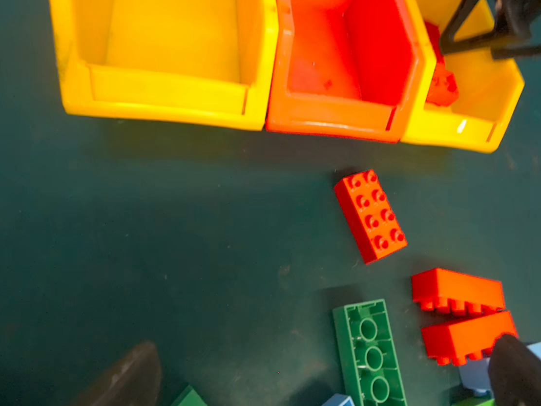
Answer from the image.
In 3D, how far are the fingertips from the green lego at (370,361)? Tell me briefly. roughly 14.0 centimetres
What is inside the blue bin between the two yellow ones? The bin between the two yellow ones is red-orange, not blue, and it looks empty.
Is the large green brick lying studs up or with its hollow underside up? Hollow underside up
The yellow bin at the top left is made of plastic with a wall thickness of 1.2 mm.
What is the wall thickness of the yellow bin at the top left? 1.2 mm
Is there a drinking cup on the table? No, there isn't.
